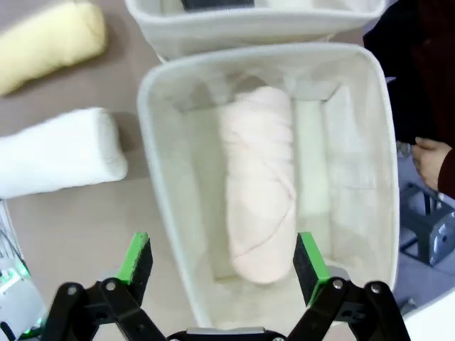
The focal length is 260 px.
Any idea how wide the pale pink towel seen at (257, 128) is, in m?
0.072 m
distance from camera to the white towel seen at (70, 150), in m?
0.233 m
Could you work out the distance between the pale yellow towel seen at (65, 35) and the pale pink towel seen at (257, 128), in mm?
237 mm
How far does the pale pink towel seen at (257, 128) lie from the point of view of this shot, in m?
0.243 m
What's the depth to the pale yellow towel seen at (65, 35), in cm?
21.3 cm
